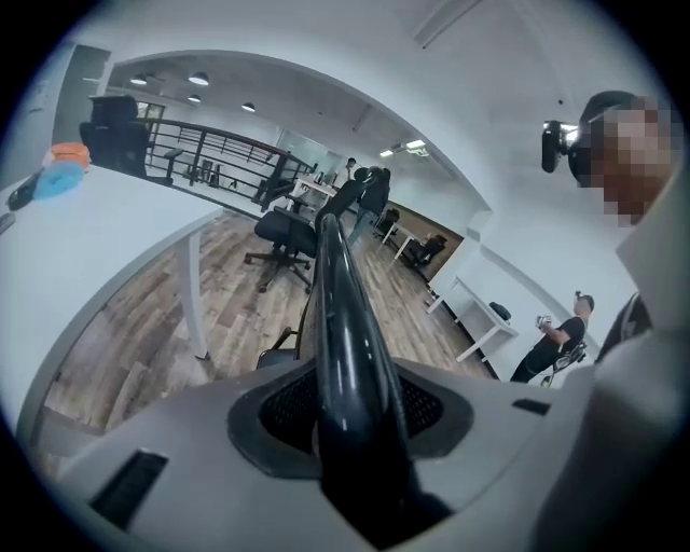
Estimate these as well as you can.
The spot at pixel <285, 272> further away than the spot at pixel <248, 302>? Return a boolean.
True

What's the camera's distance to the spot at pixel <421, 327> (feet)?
That's 6.8 ft.

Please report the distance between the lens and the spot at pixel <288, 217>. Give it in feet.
3.1 ft from the camera.

